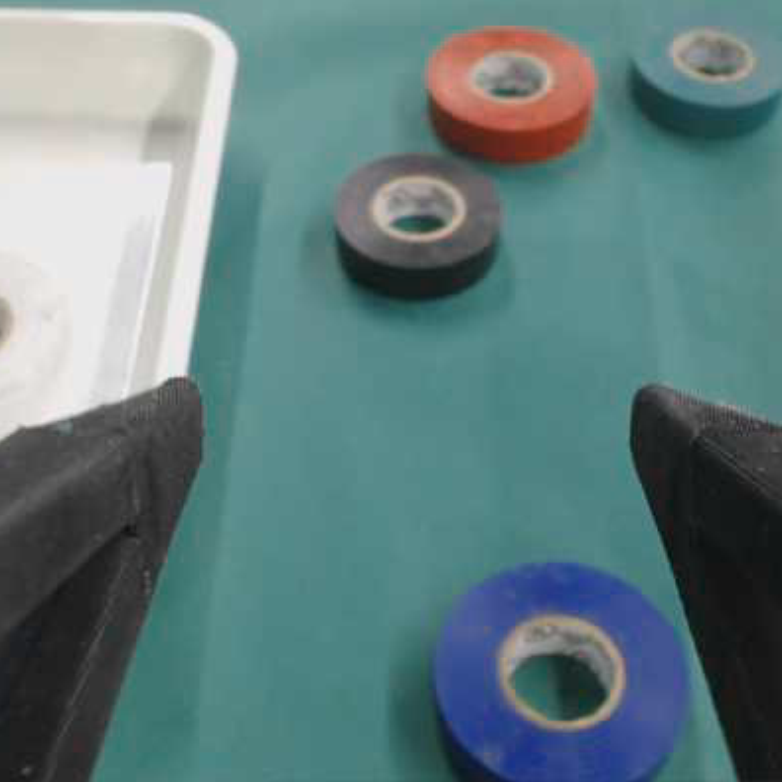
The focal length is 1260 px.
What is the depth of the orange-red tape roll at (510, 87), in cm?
54.7
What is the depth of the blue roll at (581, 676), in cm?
37.4
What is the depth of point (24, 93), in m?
0.549
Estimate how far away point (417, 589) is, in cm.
40.8
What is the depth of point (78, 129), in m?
0.547
